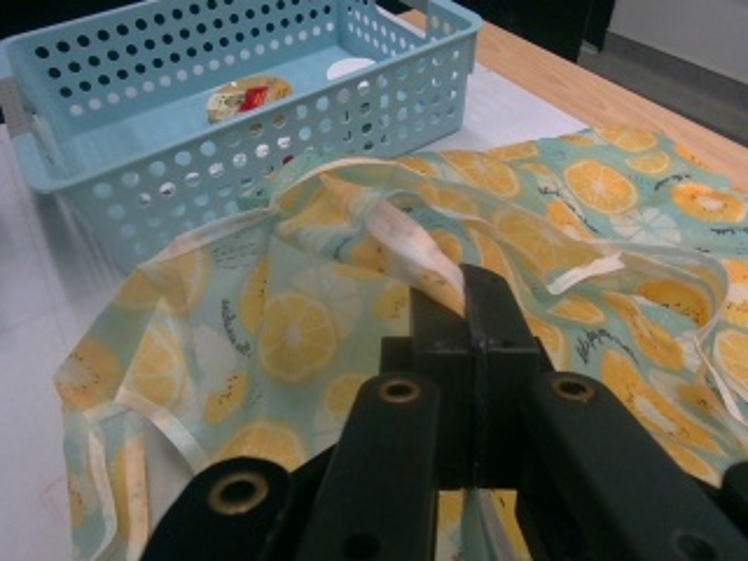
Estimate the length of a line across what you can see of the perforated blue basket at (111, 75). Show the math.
Physical size ≈ 28.0 cm
Edge pixels: (22, 165), (474, 45)
Apparent size = √((474 − 22)² + (165 − 45)²) = 468 px
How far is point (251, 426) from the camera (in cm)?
22.9
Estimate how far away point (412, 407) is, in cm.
6.9
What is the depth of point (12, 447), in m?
0.25
